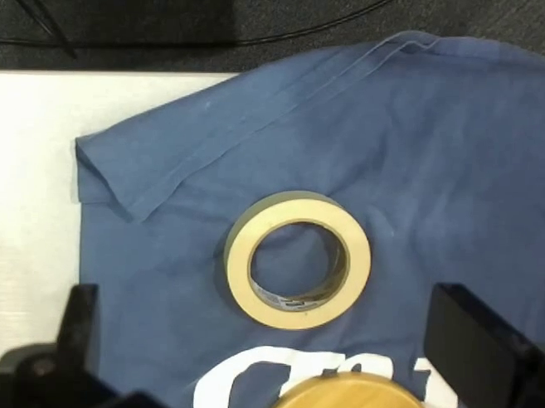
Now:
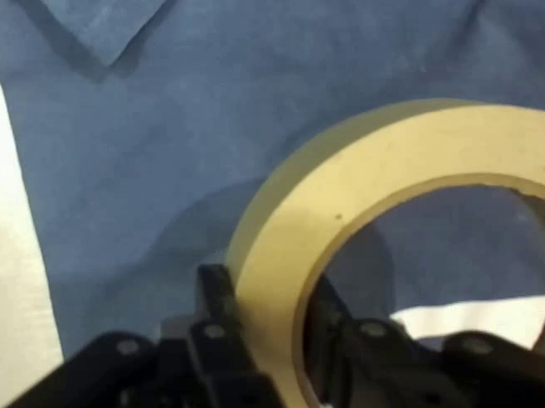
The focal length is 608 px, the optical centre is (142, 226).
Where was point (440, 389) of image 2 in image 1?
on the gripper
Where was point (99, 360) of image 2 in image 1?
on the gripper
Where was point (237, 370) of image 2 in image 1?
on the gripper
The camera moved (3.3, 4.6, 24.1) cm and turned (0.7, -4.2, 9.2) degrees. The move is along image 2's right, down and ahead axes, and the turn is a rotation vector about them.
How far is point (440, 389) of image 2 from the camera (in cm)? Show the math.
Same point in image 1: it moves with the camera, so can't triangulate
Estimated depth ≈ 10.0 cm
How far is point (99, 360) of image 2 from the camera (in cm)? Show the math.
Same point in image 1: it moves with the camera, so can't triangulate
Estimated depth ≈ 11.6 cm
